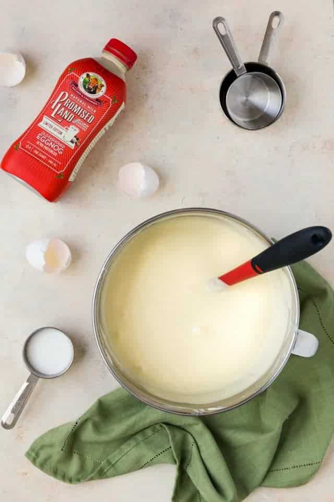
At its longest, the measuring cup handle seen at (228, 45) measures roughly 6.9 centimetres.
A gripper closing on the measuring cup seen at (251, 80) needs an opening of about 7.1 centimetres.
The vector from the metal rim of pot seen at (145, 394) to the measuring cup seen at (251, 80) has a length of 38.7 centimetres.
